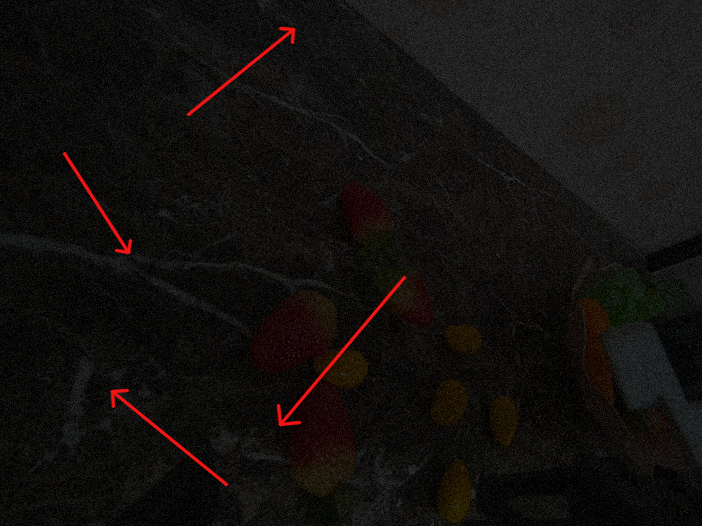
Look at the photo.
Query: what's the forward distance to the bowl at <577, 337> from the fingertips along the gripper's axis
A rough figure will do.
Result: Close to 255 mm.
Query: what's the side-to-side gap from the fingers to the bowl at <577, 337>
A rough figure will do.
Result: 205 mm right, approximately.
